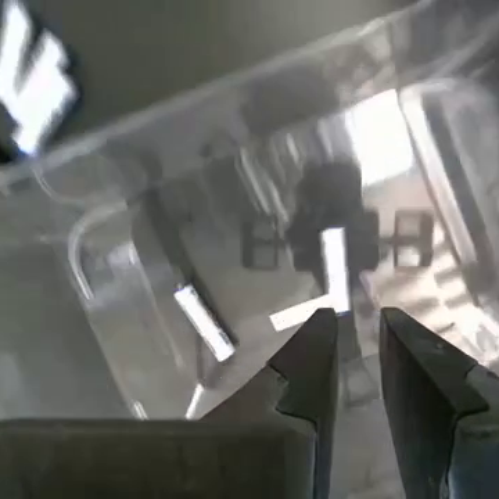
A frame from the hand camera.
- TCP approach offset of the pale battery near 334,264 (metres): 0.12
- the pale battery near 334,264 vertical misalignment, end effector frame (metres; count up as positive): -0.03
